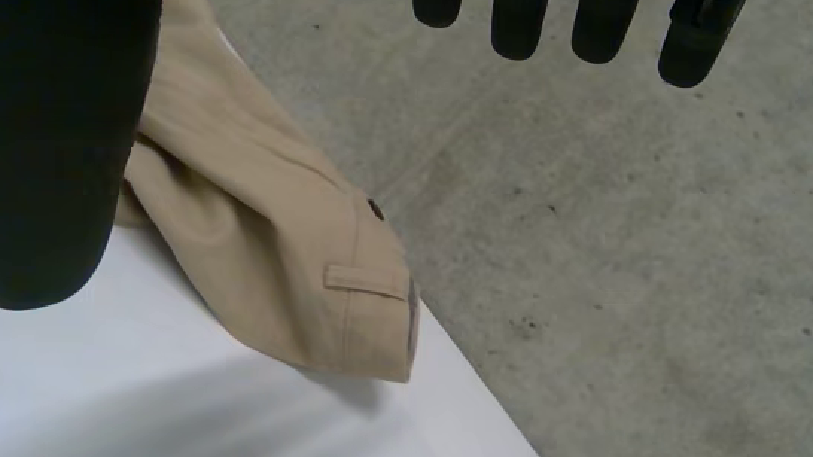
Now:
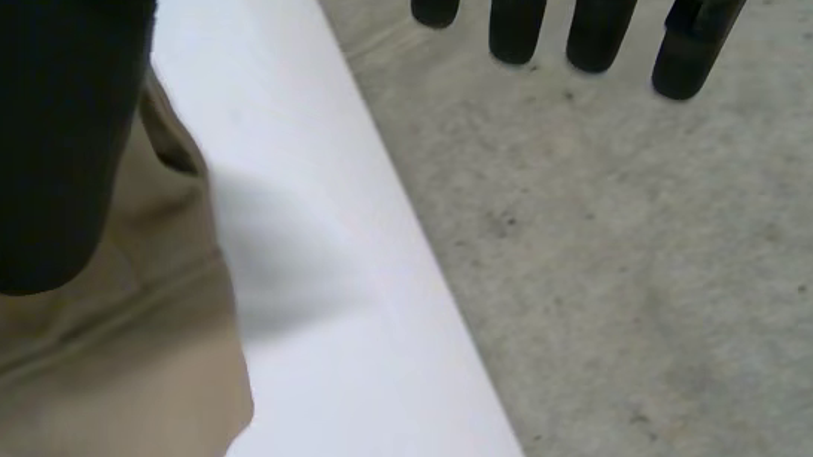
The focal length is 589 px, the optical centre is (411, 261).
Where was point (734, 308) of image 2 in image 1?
[750, 362]
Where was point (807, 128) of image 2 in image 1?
[765, 190]
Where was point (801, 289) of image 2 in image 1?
[806, 332]
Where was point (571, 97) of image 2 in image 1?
[553, 209]
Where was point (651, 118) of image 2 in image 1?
[626, 211]
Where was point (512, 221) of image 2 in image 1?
[532, 324]
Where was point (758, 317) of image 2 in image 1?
[774, 365]
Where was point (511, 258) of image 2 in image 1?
[540, 356]
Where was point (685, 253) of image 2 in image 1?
[690, 321]
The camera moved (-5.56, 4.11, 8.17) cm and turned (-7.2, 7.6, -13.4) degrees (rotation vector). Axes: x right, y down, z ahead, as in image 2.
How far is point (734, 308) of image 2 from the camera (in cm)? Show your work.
Match in image 1: (750, 362)
Lens distortion: small
Corrected for the turn = (750, 362) rotated by (7.2, -7.6, 13.4) degrees = (627, 345)
Shift in x = 627 − 734 = -107 px
Pixels from centre = 627 − 411 = 216 px
Depth = (focal length × move right − pixels from centre × move ahead) ÷ shift = (589 × (-5.56) − 216 × 8.17) ÷ (-107) = (-3274.84 − 1764.72) ÷ (-107) = -5039.56 ÷ (-107) = 47.1 cm
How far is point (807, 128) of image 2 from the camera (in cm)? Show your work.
Match in image 1: (765, 190)
Lens distortion: small
Corrected for the turn = (765, 190) rotated by (7.2, -7.6, 13.4) degrees = (685, 193)
Shift in x = 685 − 807 = -122 px
Pixels from centre = 685 − 411 = 274 px
Depth = (focal length × move right − pixels from centre × move ahead) ÷ shift = (589 × (-5.56) − 274 × 8.17) ÷ (-122) = (-3274.84 − 2238.58) ÷ (-122) = -5513.42 ÷ (-122) = 45.2 cm
